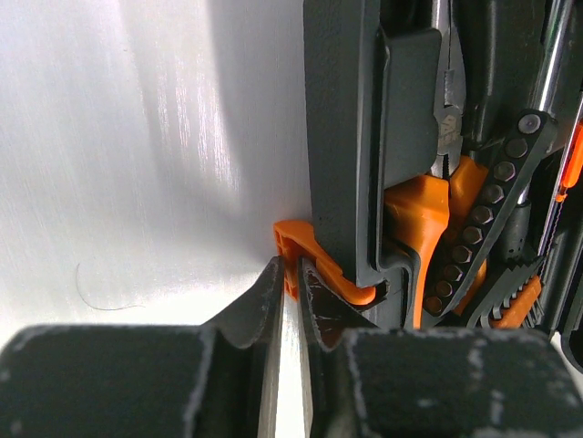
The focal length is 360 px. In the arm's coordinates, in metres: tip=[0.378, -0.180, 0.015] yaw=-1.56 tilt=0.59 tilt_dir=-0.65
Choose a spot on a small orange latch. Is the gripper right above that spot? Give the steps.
Small orange latch: pixel (315, 245)
Going straight down, the gripper lands at: (283, 255)
Gap right in the image ≈ 0.004 m
Gap up in the image ≈ 0.015 m
Image right, in the arm's axes = (cos(yaw), sin(yaw)) = (cos(-1.56), sin(-1.56)) = (0.011, -1.000)
Image up, in the arm's axes = (-sin(yaw), cos(yaw)) = (1.000, 0.011)
Move = gap right · image right + gap up · image up = 0.004 · (0.011, -1.000) + 0.015 · (1.000, 0.011) = (0.015, -0.004) m
Target = tip + move = (0.378, -0.180) + (0.015, -0.004) = (0.393, -0.184) m
Length of the move = √(0.015² + (-0.004)²) = 0.016 m
Lined up (within 0.02 m)? 0.016 < 0.02, so yes
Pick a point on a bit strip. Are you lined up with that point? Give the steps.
Bit strip: pixel (494, 208)
Going straight down, the gripper lands at: (283, 255)
Gap right in the image ≈ 0.070 m
Gap up in the image ≈ 0.026 m
Image right, in the arm's axes = (cos(yaw), sin(yaw)) = (cos(-1.56), sin(-1.56)) = (0.011, -1.000)
Image up, in the arm's axes = (-sin(yaw), cos(yaw)) = (1.000, 0.011)
Move = gap right · image right + gap up · image up = 0.070 · (0.011, -1.000) + 0.026 · (1.000, 0.011) = (0.027, -0.070) m
Target = tip + move = (0.378, -0.180) + (0.027, -0.070) = (0.405, -0.250) m
Length of the move = √(0.027² + (-0.070)²) = 0.075 m
Lined up (within 0.02 m)? 0.075 ≥ 0.02, so no
